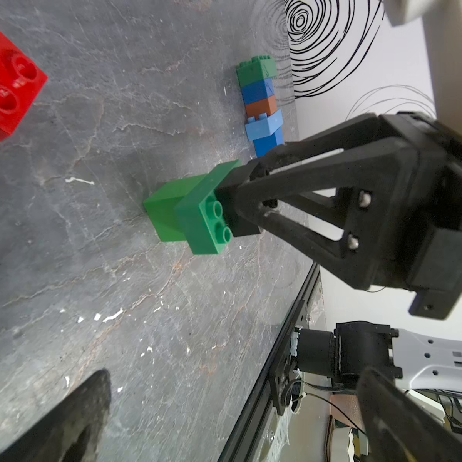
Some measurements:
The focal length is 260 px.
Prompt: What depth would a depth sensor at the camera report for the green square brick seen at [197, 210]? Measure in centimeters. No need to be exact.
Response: Roughly 14cm from the viewpoint.

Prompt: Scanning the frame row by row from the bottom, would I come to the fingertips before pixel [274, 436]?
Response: No.

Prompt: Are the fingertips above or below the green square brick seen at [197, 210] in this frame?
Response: The fingertips appear below the green square brick seen at [197, 210] in the frame.

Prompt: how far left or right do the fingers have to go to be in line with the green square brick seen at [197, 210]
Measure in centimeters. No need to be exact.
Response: It comes to 2cm to the left.

